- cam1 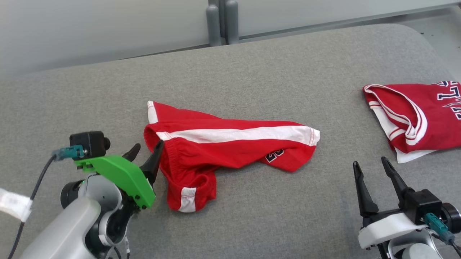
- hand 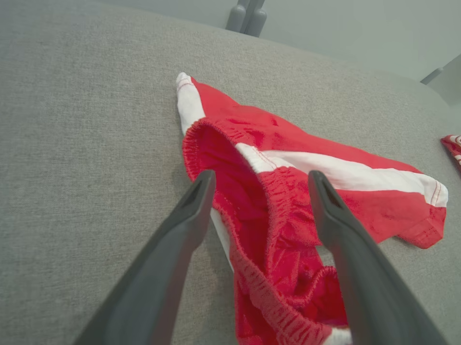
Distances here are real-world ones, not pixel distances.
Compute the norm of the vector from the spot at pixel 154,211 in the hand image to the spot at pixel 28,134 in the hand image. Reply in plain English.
My estimate is 0.099 m.
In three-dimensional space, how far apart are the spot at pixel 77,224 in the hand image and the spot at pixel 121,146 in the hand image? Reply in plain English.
0.061 m or so.
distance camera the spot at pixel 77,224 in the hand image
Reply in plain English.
The camera is 0.156 m from the spot at pixel 77,224 in the hand image.
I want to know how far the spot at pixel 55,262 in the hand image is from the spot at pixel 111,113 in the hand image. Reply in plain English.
It's about 0.109 m.
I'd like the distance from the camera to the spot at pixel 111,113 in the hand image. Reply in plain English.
It's 0.191 m away.
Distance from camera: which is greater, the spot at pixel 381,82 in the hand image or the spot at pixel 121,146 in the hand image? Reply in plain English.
The spot at pixel 381,82 in the hand image, it's more distant.
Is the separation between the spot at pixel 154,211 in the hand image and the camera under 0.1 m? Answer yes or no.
no
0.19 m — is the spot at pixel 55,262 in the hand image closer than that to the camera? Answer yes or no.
yes
